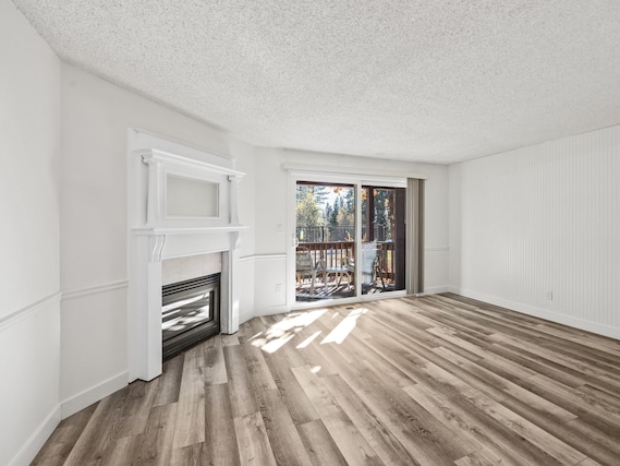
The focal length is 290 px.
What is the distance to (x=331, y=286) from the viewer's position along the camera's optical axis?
5.13 meters

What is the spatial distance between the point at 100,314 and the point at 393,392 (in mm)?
2288

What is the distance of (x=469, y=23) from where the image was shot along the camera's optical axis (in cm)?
155

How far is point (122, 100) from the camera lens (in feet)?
8.01

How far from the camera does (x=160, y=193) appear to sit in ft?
8.62

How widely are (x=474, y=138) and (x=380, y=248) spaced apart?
7.53 feet

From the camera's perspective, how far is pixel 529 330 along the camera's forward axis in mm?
3435

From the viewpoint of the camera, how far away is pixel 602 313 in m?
3.25

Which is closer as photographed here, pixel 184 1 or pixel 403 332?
pixel 184 1

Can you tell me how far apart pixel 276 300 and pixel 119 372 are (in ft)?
7.04

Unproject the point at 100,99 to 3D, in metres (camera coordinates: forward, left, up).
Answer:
(2.29, 1.56, 0.99)

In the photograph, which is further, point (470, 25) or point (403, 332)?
point (403, 332)

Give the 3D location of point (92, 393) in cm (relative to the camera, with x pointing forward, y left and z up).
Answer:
(221, 156, -115)

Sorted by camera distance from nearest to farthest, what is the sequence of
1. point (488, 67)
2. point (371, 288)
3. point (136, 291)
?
point (488, 67), point (136, 291), point (371, 288)

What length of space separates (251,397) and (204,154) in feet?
7.84

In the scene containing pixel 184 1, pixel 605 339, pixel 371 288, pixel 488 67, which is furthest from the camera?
pixel 371 288

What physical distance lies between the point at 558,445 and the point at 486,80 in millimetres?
2437

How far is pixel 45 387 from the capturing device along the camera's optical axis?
6.10 ft

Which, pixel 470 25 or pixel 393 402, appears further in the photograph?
pixel 393 402

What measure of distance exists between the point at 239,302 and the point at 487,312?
11.5 feet

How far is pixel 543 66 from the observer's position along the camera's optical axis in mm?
1937

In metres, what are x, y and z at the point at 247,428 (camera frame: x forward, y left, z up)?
(1.88, 0.38, -1.23)

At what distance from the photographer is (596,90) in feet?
7.43
